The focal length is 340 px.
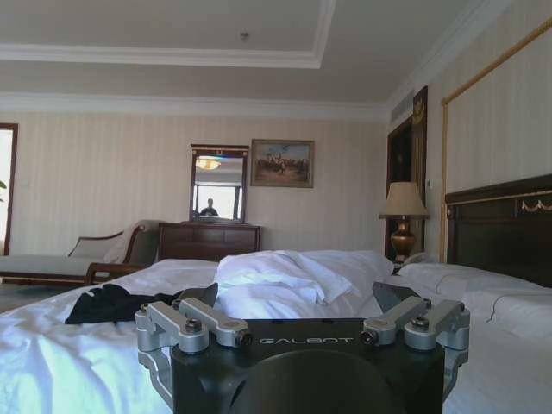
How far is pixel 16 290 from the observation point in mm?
3939

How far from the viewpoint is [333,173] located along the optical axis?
14.186 feet

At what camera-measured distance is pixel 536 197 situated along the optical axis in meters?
1.661

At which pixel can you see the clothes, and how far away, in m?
[112,303], 0.977 m

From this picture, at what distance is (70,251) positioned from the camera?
432.2 cm

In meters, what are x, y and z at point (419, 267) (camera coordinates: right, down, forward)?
(0.918, 0.366, 2.188)

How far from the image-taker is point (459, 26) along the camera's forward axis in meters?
2.538

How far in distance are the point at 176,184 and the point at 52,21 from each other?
6.678 feet

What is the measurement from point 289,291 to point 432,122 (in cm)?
270.3

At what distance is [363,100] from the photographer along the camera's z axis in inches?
165.58

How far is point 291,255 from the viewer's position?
112.3 cm

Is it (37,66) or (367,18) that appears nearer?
(367,18)

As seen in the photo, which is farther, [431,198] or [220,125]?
[220,125]

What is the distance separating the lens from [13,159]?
438.5 cm

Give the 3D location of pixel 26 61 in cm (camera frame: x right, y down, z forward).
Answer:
(-257.2, -153.3, 346.1)

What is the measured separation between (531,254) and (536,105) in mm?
770

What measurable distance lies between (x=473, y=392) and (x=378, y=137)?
154.96 inches

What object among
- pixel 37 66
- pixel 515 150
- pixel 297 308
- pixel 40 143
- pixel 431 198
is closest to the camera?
pixel 297 308
